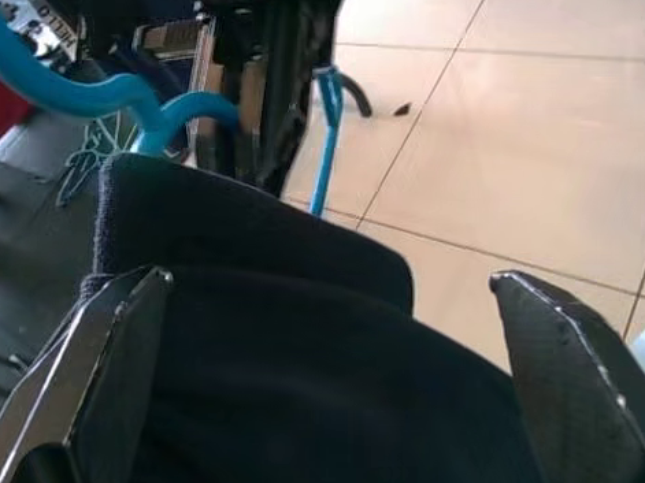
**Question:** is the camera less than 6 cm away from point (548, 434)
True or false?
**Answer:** false

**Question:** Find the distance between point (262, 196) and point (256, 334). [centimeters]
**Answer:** 3.6 cm

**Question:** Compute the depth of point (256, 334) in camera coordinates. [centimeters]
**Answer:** 12.5 cm

